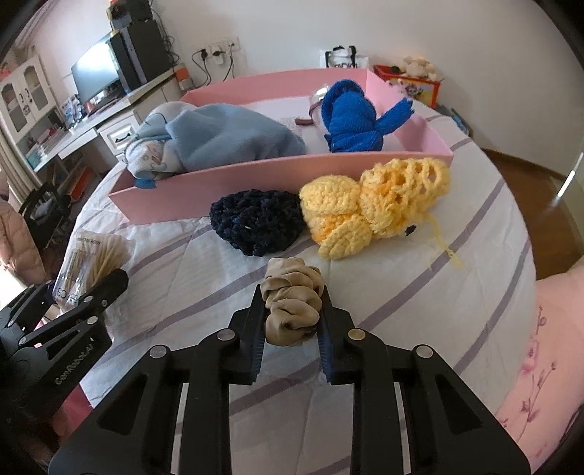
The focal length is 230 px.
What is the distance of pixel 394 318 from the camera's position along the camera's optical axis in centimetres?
11.0

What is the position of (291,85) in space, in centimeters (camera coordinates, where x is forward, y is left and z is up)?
(28.3, -0.2, 22.3)

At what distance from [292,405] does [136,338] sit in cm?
11.2

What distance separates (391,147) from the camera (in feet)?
0.655

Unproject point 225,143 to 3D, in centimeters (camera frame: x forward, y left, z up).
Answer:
(15.0, 4.7, 6.8)

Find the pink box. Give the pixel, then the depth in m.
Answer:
[255, 179], 0.143 m

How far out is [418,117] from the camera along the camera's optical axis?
6.23 inches

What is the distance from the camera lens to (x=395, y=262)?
13.0 cm

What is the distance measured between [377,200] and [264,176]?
0.072 meters

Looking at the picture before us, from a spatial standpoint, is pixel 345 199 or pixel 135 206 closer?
pixel 345 199

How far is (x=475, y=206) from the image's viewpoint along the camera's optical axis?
146mm

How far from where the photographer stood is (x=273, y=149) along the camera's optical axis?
168mm

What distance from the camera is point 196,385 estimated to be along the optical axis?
57mm

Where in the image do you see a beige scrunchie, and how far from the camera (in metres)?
(292, 303), 0.099 metres

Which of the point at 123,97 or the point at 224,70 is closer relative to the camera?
the point at 123,97

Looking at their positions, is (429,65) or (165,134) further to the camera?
(429,65)

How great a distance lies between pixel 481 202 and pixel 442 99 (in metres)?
1.400

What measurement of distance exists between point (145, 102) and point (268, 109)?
896mm

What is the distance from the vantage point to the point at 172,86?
2.951ft
